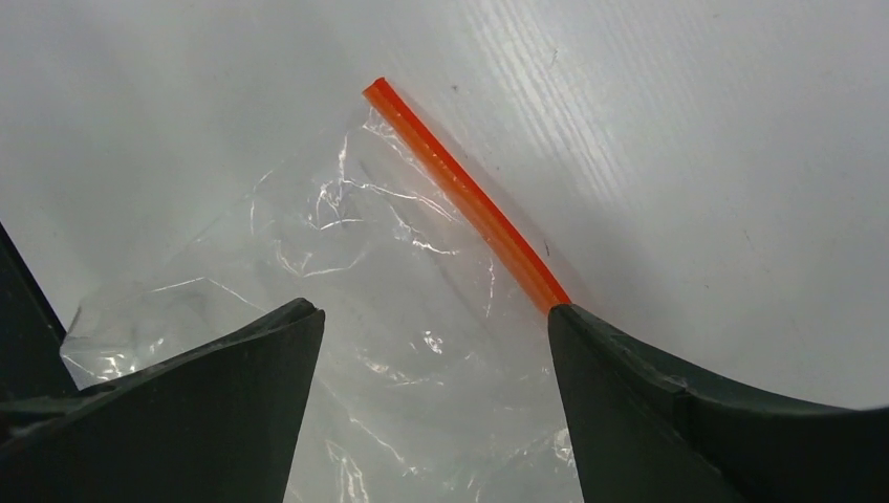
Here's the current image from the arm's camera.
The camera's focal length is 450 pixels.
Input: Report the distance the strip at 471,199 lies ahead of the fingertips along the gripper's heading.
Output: About 8.1 centimetres.
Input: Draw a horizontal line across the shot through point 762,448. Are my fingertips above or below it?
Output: Above.
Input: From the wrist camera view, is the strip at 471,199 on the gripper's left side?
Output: No
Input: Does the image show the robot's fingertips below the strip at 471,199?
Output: Yes.
